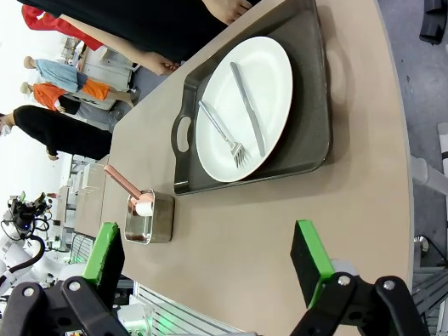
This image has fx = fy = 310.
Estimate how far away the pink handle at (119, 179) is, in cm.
73.0
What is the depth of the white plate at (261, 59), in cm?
52.4
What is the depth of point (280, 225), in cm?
41.4
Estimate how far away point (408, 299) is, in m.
0.078
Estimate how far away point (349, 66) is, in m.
0.370
